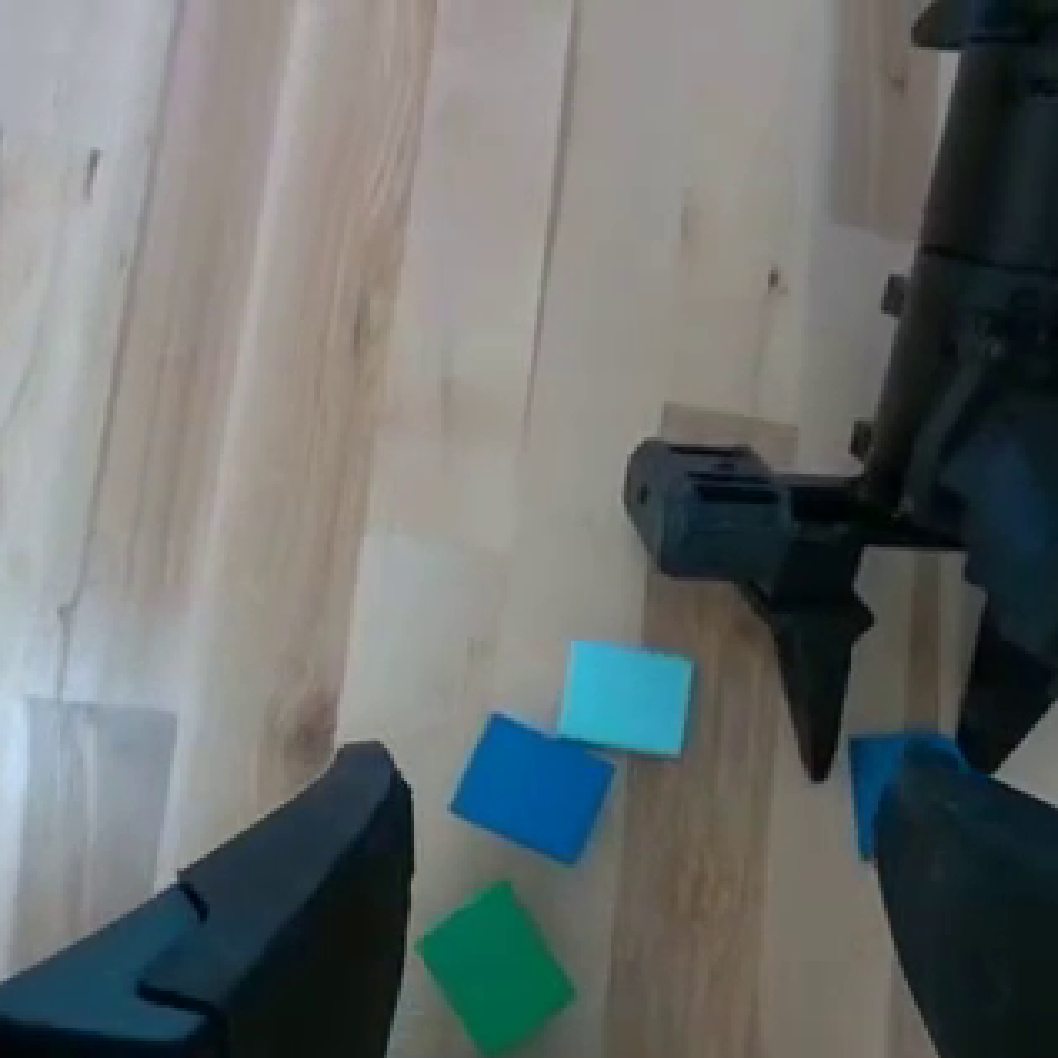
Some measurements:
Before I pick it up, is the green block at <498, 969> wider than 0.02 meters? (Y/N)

Y

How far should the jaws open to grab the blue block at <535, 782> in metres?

0.039 meters

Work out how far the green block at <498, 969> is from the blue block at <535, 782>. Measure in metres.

0.051 meters

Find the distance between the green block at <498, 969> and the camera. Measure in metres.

0.291 meters

